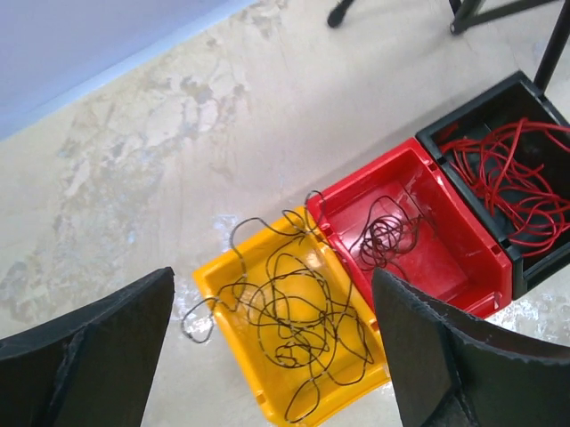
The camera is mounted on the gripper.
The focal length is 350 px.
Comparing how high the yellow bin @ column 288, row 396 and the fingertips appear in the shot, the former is lower.
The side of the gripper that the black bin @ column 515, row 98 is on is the right.
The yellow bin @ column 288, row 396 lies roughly 0.229 metres from the fingertips.
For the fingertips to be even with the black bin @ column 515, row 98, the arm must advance 0.225 metres.
